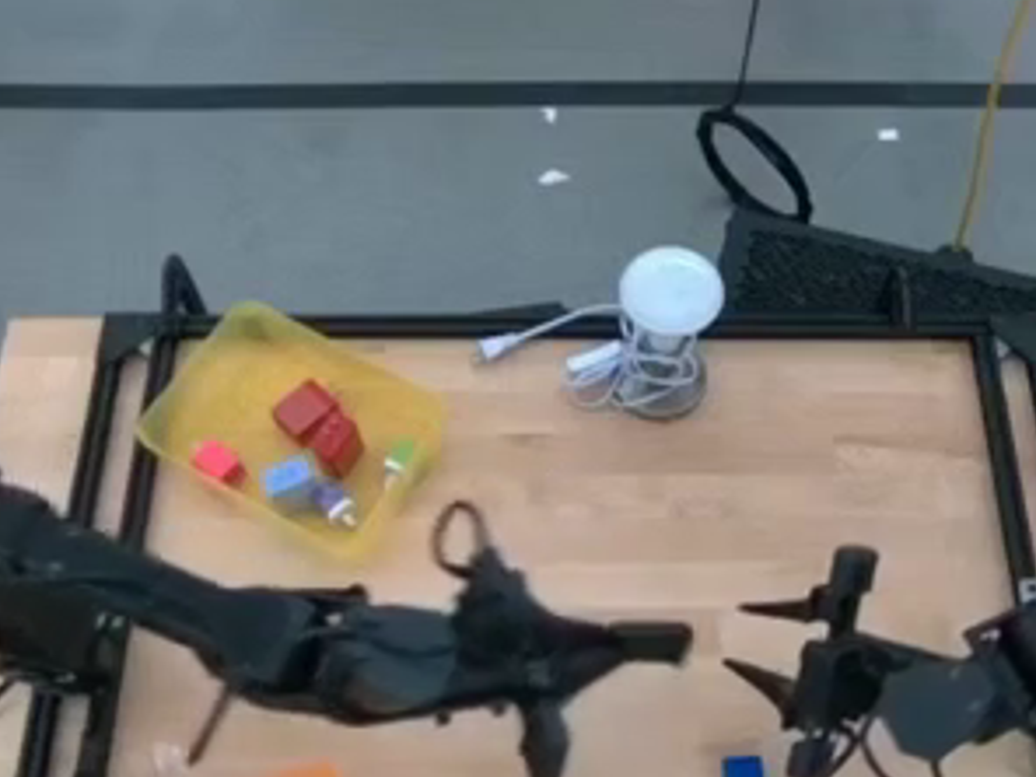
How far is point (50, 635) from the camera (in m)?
0.89
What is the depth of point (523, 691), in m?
0.77
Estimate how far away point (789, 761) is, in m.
0.81
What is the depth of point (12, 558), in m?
0.65
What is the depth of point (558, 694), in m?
0.76
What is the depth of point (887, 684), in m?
0.79
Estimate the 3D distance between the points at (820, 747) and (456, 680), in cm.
27.3
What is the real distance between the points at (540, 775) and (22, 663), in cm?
45.9
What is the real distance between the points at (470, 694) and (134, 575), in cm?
23.1
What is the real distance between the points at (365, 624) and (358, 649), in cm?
1.6
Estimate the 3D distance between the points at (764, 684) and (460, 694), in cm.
23.9
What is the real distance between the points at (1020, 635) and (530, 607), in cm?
33.5
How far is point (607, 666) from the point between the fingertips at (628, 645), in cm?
2.7
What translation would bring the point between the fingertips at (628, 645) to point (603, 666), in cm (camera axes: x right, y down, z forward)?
-1.9, 1.2, -2.1
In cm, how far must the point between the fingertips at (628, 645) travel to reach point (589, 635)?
3.1
